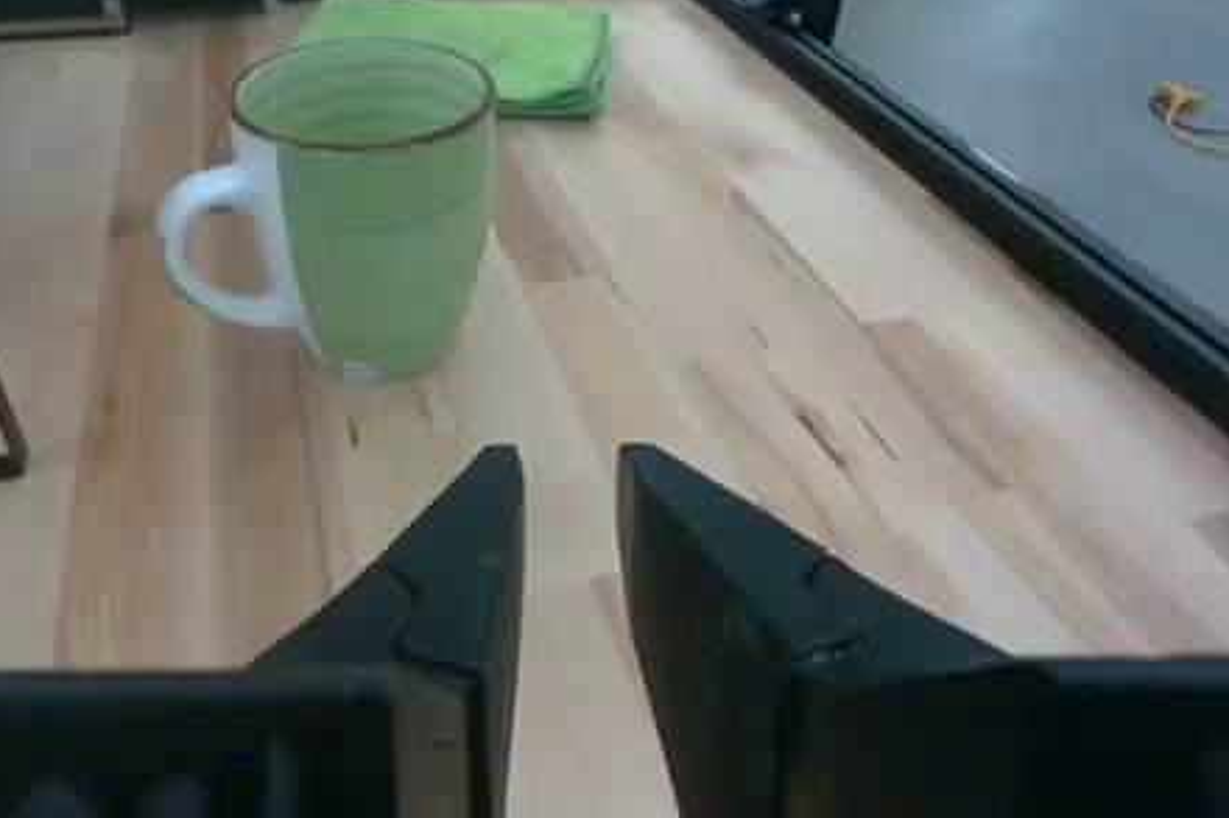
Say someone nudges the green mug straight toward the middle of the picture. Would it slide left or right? Right.
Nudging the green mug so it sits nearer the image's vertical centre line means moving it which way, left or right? Right.
